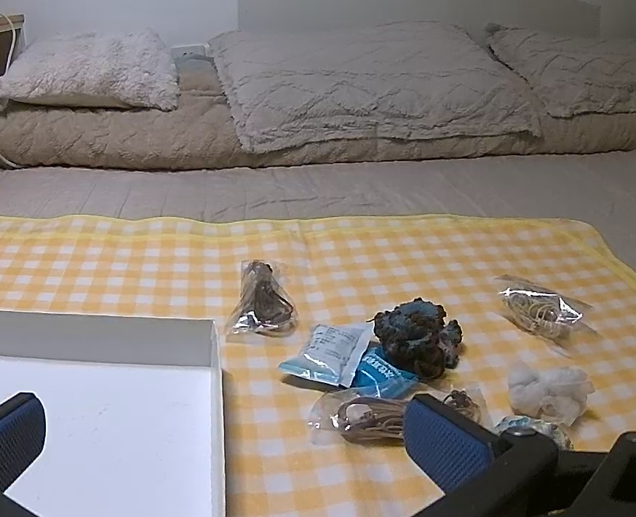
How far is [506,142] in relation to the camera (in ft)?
3.733

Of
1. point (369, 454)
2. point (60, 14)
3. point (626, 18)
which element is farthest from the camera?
point (626, 18)

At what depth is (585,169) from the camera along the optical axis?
1096mm

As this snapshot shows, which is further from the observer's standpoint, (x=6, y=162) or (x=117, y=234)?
(x=6, y=162)

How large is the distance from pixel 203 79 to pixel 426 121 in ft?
1.579

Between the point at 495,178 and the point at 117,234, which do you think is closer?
the point at 117,234

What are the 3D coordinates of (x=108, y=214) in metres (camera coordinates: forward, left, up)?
(0.776, 0.316, 0.068)

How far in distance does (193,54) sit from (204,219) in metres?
0.611

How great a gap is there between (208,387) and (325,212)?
436mm

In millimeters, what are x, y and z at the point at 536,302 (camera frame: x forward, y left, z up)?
(553, -238, -46)

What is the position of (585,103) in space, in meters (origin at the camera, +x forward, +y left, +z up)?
(1.182, -0.670, 0.374)

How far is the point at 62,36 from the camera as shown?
1012 millimetres

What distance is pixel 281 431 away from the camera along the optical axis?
41.8 centimetres

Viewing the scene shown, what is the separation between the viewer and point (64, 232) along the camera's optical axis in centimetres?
69.3

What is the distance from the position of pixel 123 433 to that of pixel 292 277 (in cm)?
31.5

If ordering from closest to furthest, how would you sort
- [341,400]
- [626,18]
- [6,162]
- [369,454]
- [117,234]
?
[369,454]
[341,400]
[117,234]
[6,162]
[626,18]

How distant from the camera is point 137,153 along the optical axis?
959 millimetres

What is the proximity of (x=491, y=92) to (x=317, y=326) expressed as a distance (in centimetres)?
86.0

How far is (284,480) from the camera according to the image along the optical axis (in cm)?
36.9

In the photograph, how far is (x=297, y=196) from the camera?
2.936 ft

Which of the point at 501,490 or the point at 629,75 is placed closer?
the point at 501,490

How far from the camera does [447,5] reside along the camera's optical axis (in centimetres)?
136.2

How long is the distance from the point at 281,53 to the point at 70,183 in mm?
540
